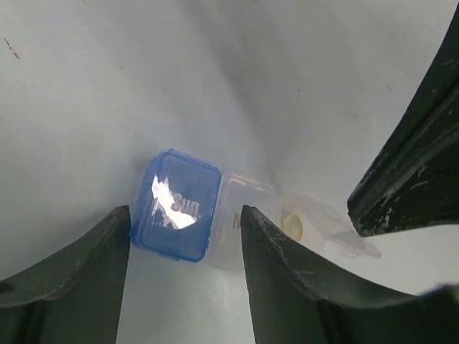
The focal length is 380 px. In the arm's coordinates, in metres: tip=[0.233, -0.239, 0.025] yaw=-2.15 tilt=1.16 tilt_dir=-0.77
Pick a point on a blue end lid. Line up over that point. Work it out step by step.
Blue end lid: pixel (174, 209)
Going straight down, the gripper lands at: (185, 203)
Gap right in the image ≈ -0.008 m
Gap up in the image ≈ -0.004 m
Image right, in the arm's axes = (cos(yaw), sin(yaw)) = (cos(-2.15), sin(-2.15)) = (-0.547, -0.837)
Image up, in the arm's axes = (-sin(yaw), cos(yaw)) = (0.837, -0.547)
Move = gap right × image right + gap up × image up = -0.008 × (-0.547, -0.837) + (-0.004) × (0.837, -0.547) = (0.001, 0.009) m
New position = tip + move = (0.233, -0.239) + (0.001, 0.009) = (0.234, -0.230) m
Length of the move = √(0.001² + 0.009²) = 0.009 m
Lined up before the move (within 0.02 m)? 0.009 < 0.02, so yes
